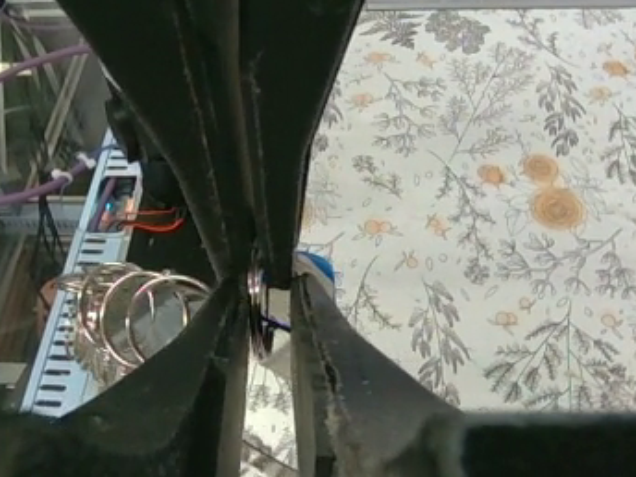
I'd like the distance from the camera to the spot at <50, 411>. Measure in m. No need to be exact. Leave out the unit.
0.47
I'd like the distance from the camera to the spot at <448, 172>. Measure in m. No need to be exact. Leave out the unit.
0.58
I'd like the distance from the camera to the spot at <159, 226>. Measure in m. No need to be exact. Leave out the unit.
0.55
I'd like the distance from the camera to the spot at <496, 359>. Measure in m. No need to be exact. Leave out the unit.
0.48
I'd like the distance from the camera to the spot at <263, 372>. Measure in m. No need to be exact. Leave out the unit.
0.48
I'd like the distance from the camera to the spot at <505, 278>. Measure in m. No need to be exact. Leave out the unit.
0.52
